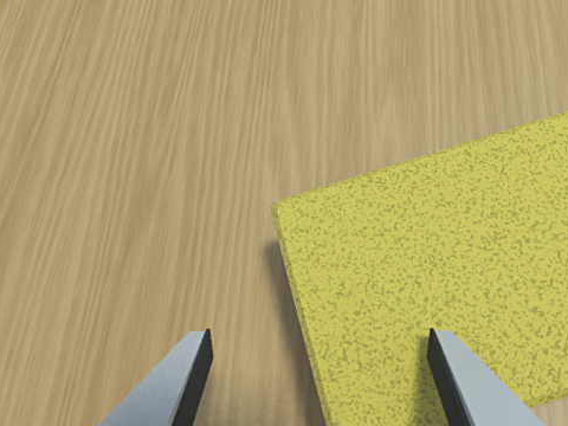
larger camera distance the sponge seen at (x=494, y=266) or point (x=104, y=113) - Point (x=104, y=113).
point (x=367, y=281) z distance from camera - 12.3 centimeters.
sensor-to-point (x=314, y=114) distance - 18.3 centimeters.
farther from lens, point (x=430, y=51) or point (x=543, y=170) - Point (x=430, y=51).
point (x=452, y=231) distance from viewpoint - 12.3 centimeters.
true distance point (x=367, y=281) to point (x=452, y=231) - 2.7 centimeters.
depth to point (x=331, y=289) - 12.4 centimeters.
